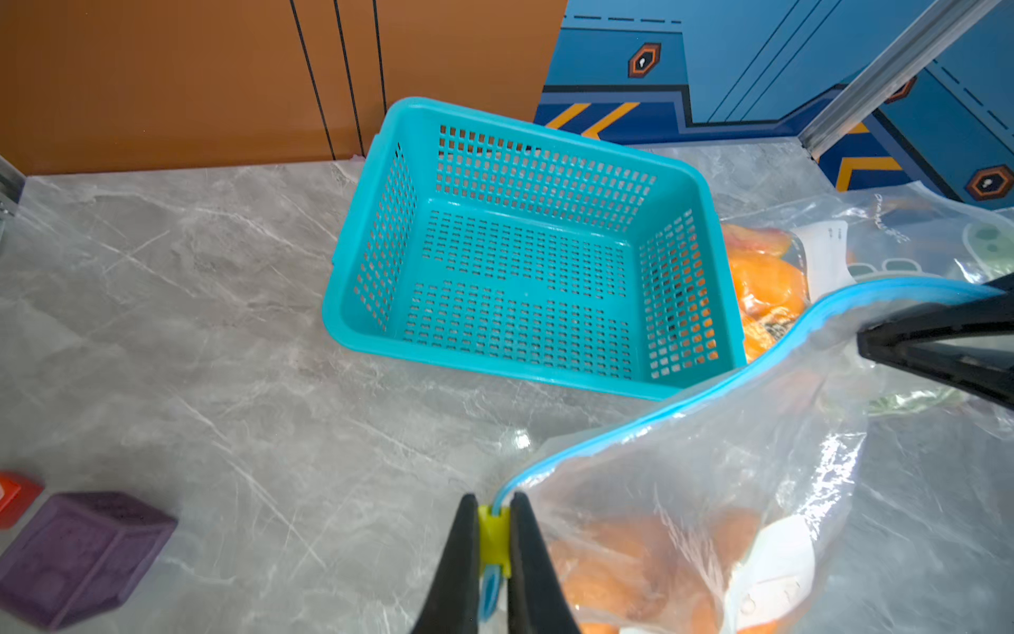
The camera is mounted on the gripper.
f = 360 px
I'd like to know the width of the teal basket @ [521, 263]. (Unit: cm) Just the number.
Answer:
35.5
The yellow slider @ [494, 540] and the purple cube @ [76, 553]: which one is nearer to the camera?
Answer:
yellow slider
